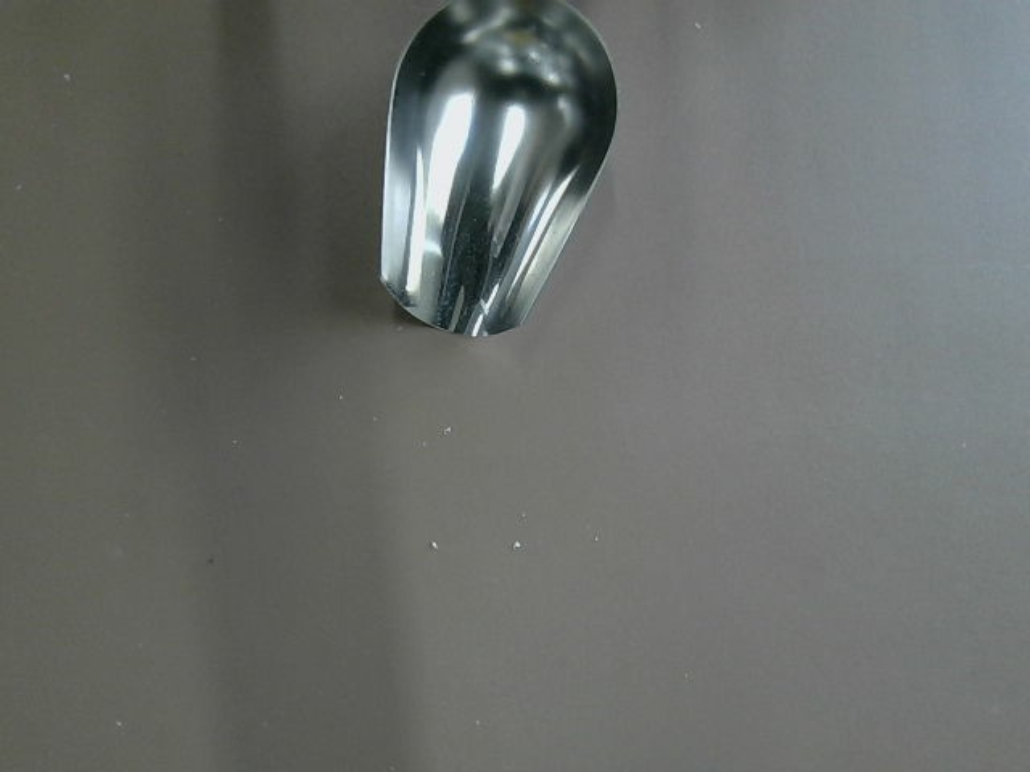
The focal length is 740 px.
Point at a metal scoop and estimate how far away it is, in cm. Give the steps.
Pixel: (491, 176)
Edge pixels: (385, 162), (601, 173)
Size in the image = √((601 − 385)² + (173 − 162)²) = 216 px
True size ≈ 9.3 cm
Distance from the camera = focal length × true size ÷ size in the image = 740 × 9.3 ÷ 216 = 31.9 cm
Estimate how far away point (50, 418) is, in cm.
35.2
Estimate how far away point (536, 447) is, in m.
0.356
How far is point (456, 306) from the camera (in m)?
0.341
